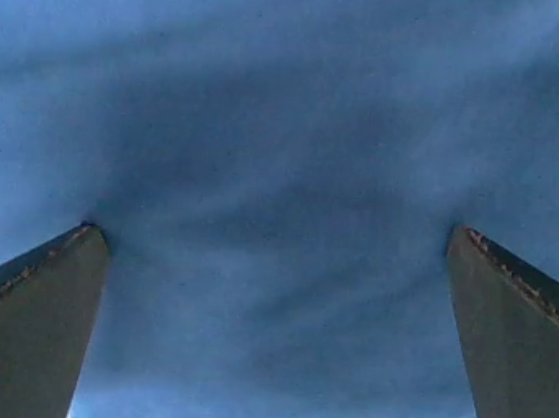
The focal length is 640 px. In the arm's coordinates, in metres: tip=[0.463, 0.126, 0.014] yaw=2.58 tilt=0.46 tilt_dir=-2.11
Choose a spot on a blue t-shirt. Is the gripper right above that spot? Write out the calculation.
Blue t-shirt: at (278, 26)
Spot straight below the gripper: (275, 242)
Offset right in the picture ≈ 0.002 m
Offset up in the picture ≈ 0.051 m
Picture right, in the arm's axes = (cos(yaw), sin(yaw)) = (cos(2.58), sin(2.58)) = (-0.846, 0.533)
Picture up, in the arm's axes = (-sin(yaw), cos(yaw)) = (-0.533, -0.846)
Move = offset right × picture right + offset up × picture up = 0.002 × (-0.846, 0.533) + 0.051 × (-0.533, -0.846) = (-0.029, -0.042) m
Goal = tip + move = (0.463, 0.126) + (-0.029, -0.042) = (0.434, 0.084) m
Distance to move = √((-0.029)² + (-0.042)²) = 0.051 m
Lined up (within 0.02 m)? 0.051 ≥ 0.02, so no
